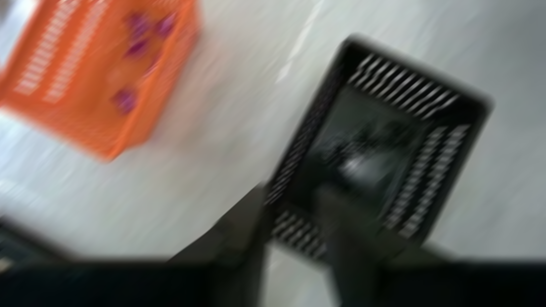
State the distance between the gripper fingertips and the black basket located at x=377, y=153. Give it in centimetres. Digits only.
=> 16.8
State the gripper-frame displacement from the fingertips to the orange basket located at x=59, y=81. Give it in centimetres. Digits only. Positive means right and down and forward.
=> [-19.6, -2.2, 17.0]
